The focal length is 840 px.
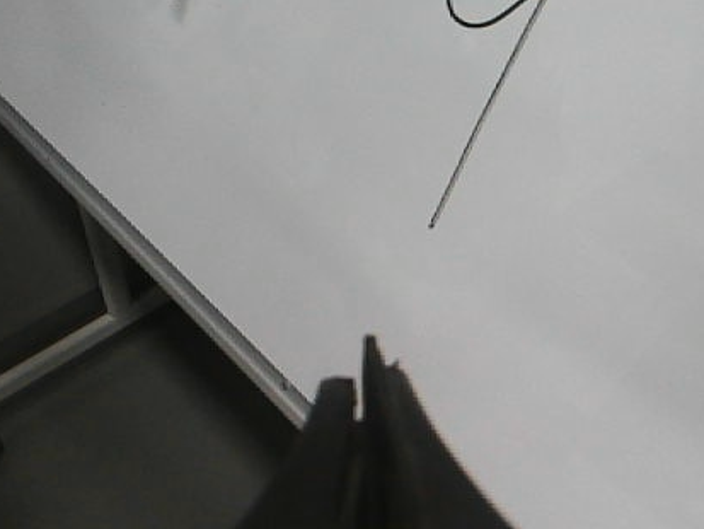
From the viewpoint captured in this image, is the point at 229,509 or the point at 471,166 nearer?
the point at 471,166

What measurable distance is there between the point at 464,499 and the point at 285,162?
43.1 cm

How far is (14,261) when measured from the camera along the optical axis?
1185 mm

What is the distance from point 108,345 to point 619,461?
1.140m

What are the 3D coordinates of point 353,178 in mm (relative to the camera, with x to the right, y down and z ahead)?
(1, -49, 471)

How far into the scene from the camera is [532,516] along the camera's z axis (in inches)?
16.49

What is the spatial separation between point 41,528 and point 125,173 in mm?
811

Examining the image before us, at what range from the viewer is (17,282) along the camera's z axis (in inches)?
47.96

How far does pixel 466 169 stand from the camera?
16.77 inches

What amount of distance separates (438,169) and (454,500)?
0.363m

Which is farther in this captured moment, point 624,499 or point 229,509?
point 229,509

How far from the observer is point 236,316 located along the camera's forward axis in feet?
1.764

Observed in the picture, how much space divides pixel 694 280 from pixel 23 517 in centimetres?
112.7

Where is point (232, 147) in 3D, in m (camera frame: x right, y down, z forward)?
(-0.076, -0.074, 0.529)

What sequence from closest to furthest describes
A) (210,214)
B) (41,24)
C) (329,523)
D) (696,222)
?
(329,523) → (696,222) → (210,214) → (41,24)

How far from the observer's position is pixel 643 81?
36.7 centimetres

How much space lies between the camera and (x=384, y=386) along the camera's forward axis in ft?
0.356

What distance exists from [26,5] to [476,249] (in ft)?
1.460

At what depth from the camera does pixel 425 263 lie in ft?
1.463

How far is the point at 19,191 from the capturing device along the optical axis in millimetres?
1106

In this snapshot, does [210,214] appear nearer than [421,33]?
No

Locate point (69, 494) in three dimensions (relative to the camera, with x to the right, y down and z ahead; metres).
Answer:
(-0.413, 0.333, 1.260)

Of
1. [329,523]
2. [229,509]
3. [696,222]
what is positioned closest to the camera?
[329,523]
